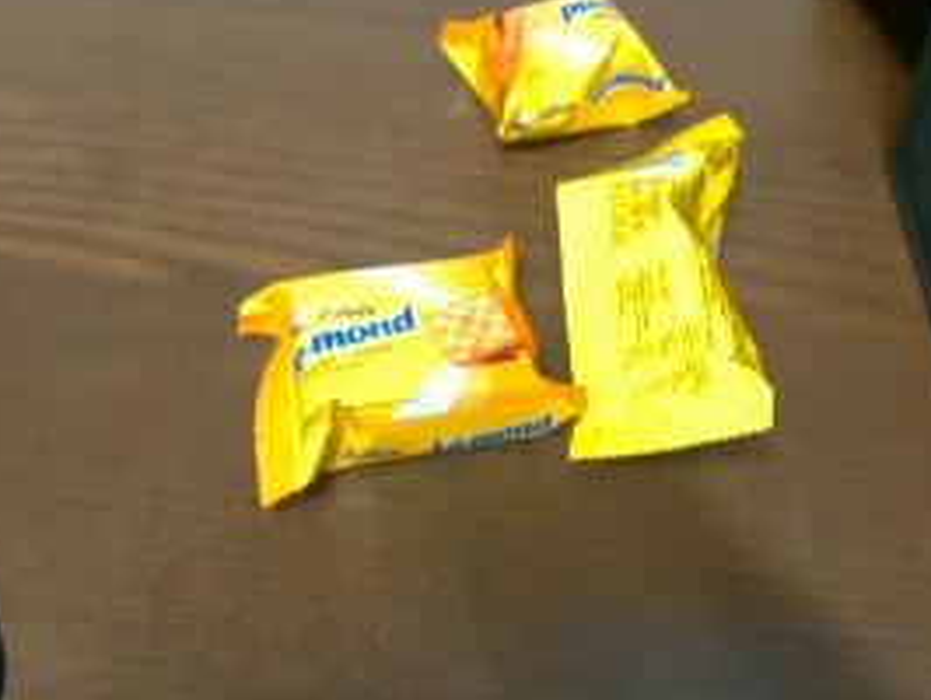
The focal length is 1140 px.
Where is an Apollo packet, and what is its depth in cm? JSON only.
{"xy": [400, 376], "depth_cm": 27.4}
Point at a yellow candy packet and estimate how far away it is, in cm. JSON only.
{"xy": [670, 376], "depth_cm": 27.9}
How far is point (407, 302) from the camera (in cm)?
29.1
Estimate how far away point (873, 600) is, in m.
0.264
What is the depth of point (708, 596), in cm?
26.2
